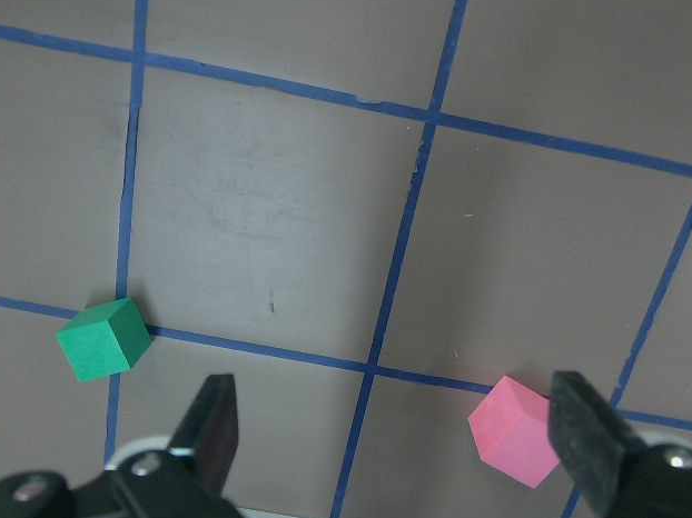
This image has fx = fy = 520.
Q1. Please report the distance between the lens and pixel (119,405). Use centimetres.
A1. ~51.8 centimeters

Q2. For the log: distance between pixel (631,10) and pixel (254,36)? Use centimetres.
A2. ~29.1 centimeters

Q3. Of the two, pixel (195,488) and pixel (176,42), which one is farther back?
A3. Pixel (176,42)

Q4. How far off is pixel (22,308) from whoever took this picture? Use centimetres.
A4. ~48.7 centimeters

